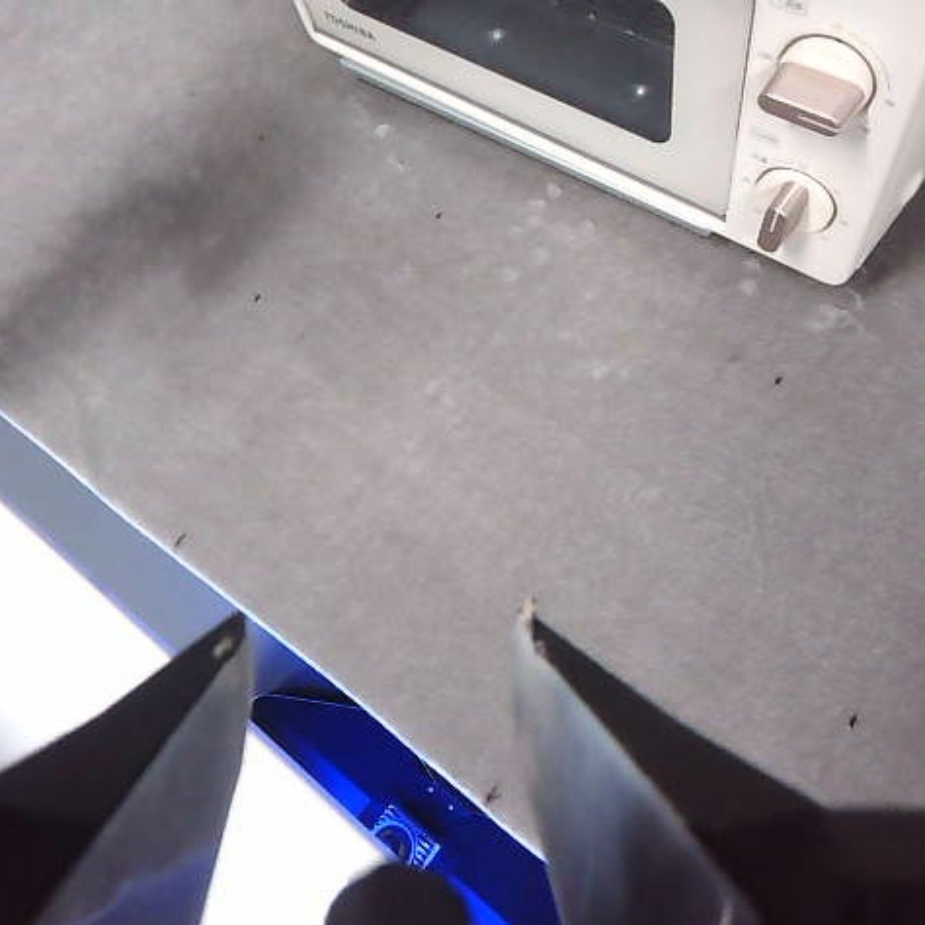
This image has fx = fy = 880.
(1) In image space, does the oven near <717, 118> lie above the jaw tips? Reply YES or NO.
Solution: YES
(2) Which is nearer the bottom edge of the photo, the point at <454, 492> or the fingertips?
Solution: the fingertips
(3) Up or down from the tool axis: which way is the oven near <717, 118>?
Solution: up
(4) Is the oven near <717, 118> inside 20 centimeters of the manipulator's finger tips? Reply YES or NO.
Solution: NO
